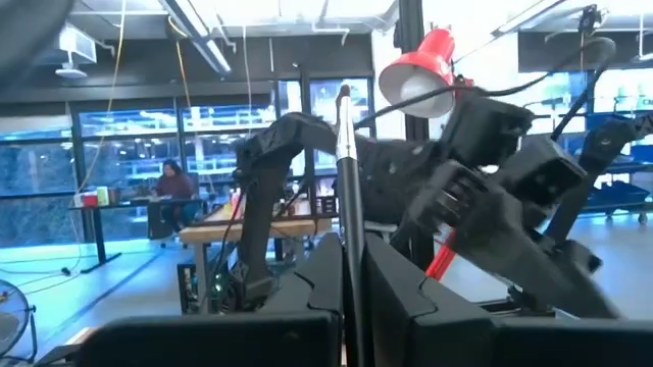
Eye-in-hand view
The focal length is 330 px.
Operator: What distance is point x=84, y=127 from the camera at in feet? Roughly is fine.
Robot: Depth: 14 feet.
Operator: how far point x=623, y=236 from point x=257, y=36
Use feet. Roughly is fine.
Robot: It comes to 17 feet.
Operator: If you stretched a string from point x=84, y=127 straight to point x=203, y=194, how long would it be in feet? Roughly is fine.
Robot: ~6 feet
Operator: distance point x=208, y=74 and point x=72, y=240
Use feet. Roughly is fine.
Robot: Just about 9 feet.
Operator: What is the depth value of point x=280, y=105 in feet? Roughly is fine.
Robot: Looks like 15 feet.
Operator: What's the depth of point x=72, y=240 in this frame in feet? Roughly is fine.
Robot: About 14 feet.
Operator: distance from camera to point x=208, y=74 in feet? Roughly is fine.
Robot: Point x=208, y=74 sits about 15 feet away.
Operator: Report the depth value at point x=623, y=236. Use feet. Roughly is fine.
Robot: Roughly 13 feet.
